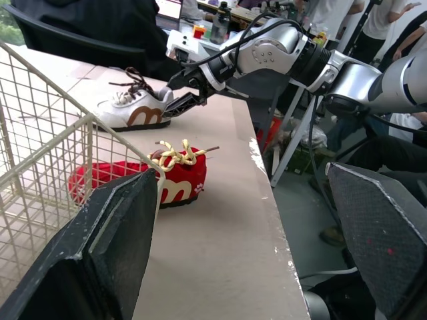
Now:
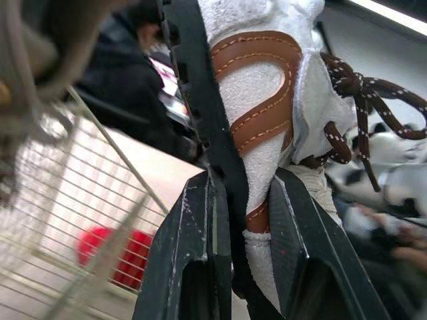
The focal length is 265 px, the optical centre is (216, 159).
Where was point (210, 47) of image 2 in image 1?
moved
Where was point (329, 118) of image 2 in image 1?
moved
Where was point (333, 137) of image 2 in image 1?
moved
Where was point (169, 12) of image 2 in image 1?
moved
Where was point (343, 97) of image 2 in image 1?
moved
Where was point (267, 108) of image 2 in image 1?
moved
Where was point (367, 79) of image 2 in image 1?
moved
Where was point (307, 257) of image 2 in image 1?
on the gripper
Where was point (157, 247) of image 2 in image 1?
on the gripper
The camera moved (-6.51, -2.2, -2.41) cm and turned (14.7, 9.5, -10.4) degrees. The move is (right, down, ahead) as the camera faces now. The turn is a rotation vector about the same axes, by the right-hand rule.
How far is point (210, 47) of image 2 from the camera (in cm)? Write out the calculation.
Same point in image 1: it moved, so can't triangulate
Depth by eye ≈ 8.0 cm
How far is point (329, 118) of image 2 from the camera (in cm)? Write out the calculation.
Same point in image 1: it moved, so can't triangulate
Depth by eye ≈ 10.3 cm
